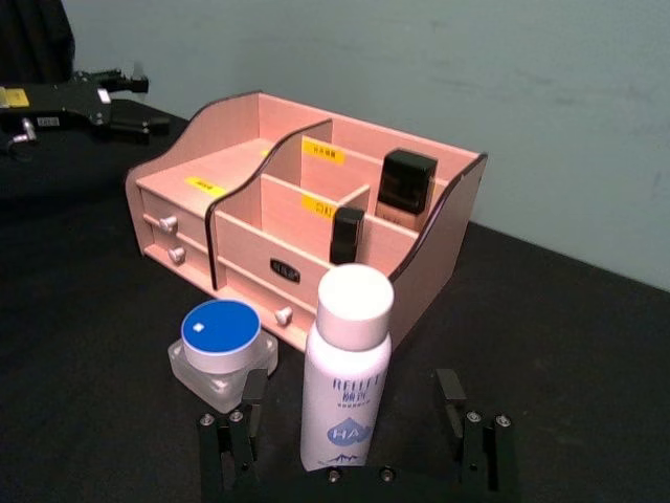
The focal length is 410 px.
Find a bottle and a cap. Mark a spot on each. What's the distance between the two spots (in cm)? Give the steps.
Bottle: at (348, 353), depth ≈ 18.9 cm
Cap: at (354, 292), depth ≈ 18.8 cm
Gap across the image ≈ 2.8 cm
Depth gap = 18.9 - 18.8 = 0.1 cm
Straight-line distance = √(gap across the image² + depth gap²) = √(2.8² + 0.1²) = 2.8 cm
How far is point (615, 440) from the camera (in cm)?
29.5
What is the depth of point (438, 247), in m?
0.341
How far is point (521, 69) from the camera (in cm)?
44.9
